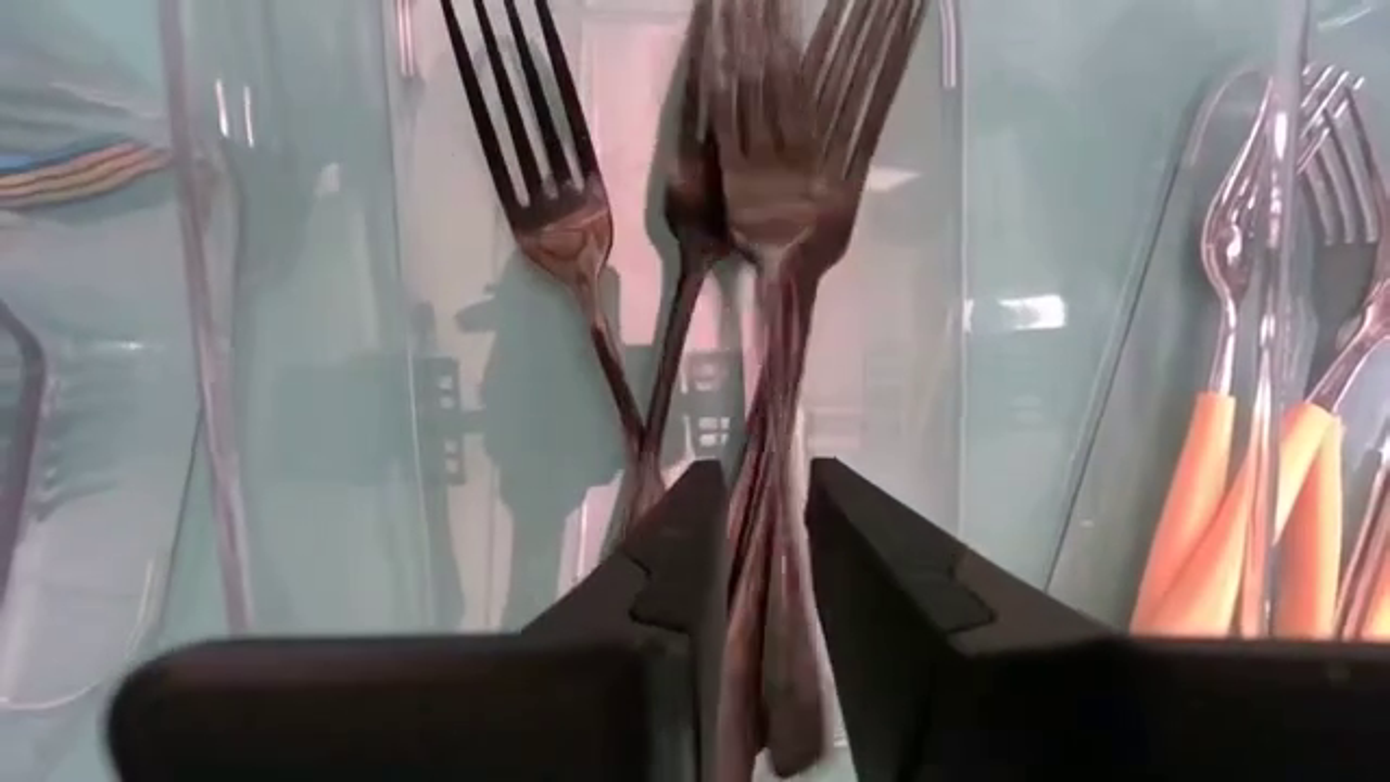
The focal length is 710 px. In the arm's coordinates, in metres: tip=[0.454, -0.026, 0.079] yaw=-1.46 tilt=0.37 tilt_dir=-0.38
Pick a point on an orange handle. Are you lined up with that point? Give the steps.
Orange handle: at (1310, 546)
Where the gripper would land: (677, 452)
Gap right in the picture ≈ 0.199 m
Gap up in the picture ≈ -0.033 m
Picture right, in the arm's axes = (cos(yaw), sin(yaw)) = (cos(-1.46), sin(-1.46)) = (0.111, -0.994)
Picture up, in the arm's axes = (-sin(yaw), cos(yaw)) = (0.994, 0.111)
Move = gap right × picture right + gap up × picture up = 0.199 × (0.111, -0.994) + (-0.033) × (0.994, 0.111) = (-0.011, -0.201) m
Goal = tip + move = (0.454, -0.026) + (-0.011, -0.201) = (0.443, -0.227) m
Distance to move = √((-0.011)² + (-0.201)²) = 0.201 m
Lined up (within 0.02 m)? 0.201 ≥ 0.02, so no
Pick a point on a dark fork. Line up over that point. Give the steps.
Dark fork: at (561, 220)
Where the gripper would land: (677, 452)
Gap right in the picture ≈ -0.030 m
Gap up in the picture ≈ 0.058 m
Picture right, in the arm's axes = (cos(yaw), sin(yaw)) = (cos(-1.46), sin(-1.46)) = (0.111, -0.994)
Picture up, in the arm's axes = (-sin(yaw), cos(yaw)) = (0.994, 0.111)
Move = gap right × picture right + gap up × picture up = -0.030 × (0.111, -0.994) + 0.058 × (0.994, 0.111) = (0.054, 0.036) m
Goal = tip + move = (0.454, -0.026) + (0.054, 0.036) = (0.508, 0.010) m
Distance to move = √(0.054² + 0.036²) = 0.065 m
Lined up to begin with (within 0.02 m)? 0.065 ≥ 0.02, so no
